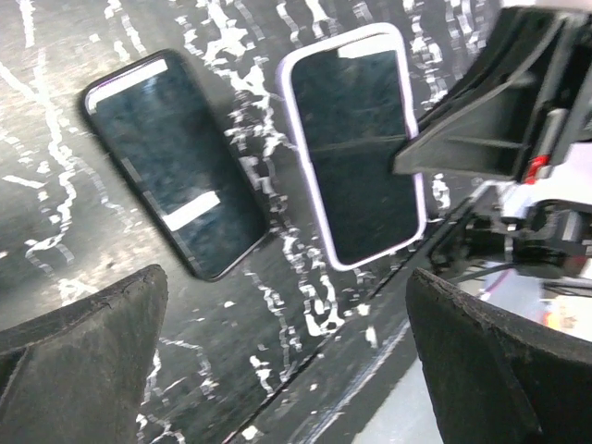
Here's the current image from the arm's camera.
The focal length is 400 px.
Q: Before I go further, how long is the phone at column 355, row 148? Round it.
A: Roughly 6in.
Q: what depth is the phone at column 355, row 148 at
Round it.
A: Roughly 10in.
